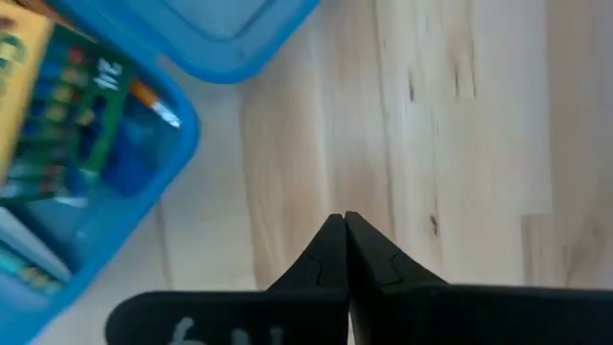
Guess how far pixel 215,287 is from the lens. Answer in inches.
Approximately 6.6 inches.

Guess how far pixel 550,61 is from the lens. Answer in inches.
Approximately 7.1 inches.

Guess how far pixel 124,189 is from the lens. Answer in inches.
Approximately 5.9 inches.

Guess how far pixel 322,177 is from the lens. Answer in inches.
Approximately 6.7 inches.

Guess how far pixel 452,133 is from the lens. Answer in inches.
Approximately 6.9 inches.

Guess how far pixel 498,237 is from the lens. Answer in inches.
Approximately 7.1 inches.

